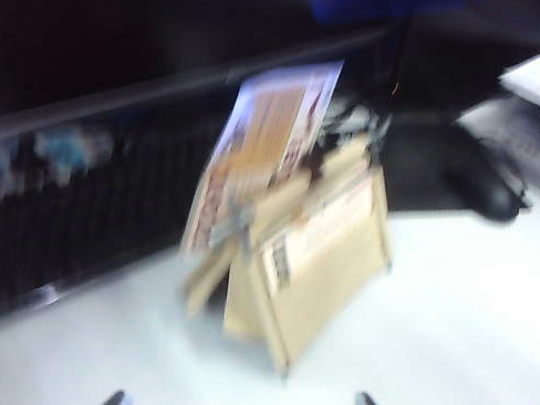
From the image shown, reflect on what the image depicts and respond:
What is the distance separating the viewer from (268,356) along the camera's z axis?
0.451 m

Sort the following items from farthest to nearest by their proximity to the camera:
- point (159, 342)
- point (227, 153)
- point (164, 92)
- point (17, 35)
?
point (164, 92), point (159, 342), point (17, 35), point (227, 153)

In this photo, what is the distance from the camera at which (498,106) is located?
871 millimetres

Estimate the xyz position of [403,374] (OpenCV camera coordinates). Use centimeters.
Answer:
(12.1, 15.6, 45.3)

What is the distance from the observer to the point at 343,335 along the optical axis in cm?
47.9

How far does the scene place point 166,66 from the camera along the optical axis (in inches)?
20.14

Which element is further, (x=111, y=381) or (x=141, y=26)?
(x=141, y=26)

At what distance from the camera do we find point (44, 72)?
42.8 centimetres

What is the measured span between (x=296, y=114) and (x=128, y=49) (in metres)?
0.192

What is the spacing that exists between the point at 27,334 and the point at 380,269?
0.345m

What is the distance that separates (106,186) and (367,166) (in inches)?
10.89

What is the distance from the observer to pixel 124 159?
580 mm

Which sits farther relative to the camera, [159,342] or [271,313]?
[159,342]

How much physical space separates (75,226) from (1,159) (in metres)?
0.139

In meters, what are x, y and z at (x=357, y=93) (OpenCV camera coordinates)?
(0.155, -0.193, 0.879)

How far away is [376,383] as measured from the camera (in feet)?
1.455

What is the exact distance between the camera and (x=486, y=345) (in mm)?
490

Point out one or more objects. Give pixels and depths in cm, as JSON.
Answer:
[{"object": "calendar", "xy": [309, 251], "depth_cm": 42.7}]
